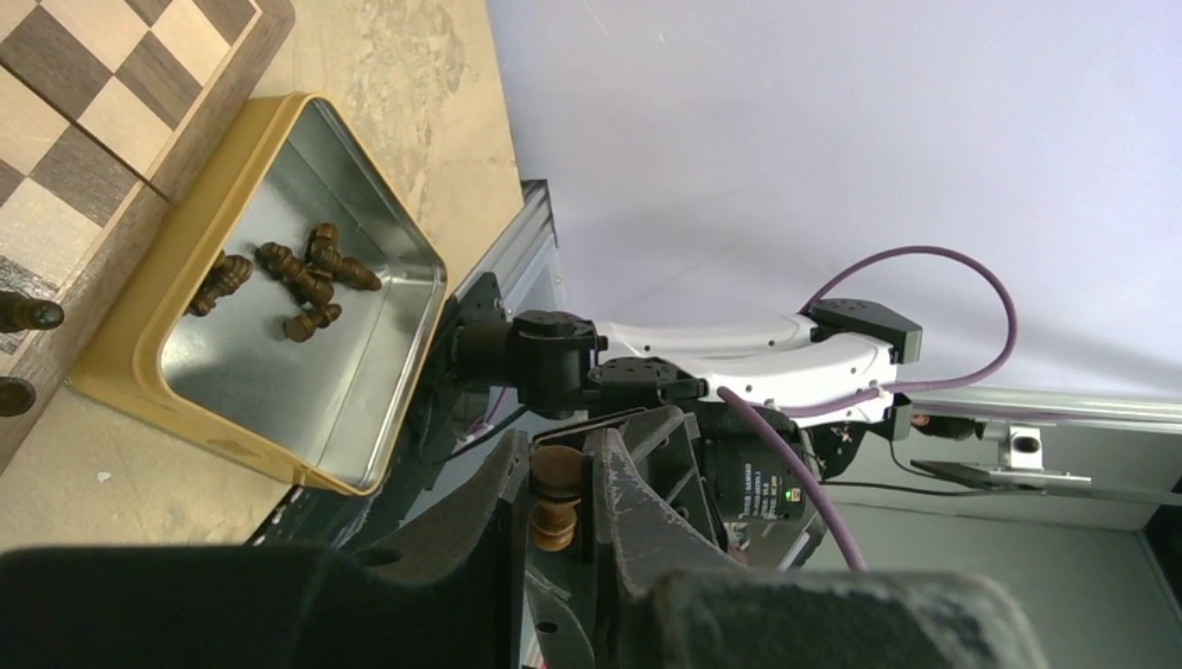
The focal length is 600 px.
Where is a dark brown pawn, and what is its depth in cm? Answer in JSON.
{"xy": [301, 326], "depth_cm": 37.3}
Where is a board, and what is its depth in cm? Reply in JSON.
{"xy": [128, 75], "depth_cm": 25.4}
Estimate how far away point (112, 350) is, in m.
0.247
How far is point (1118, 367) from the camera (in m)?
0.729
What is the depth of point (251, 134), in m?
0.303
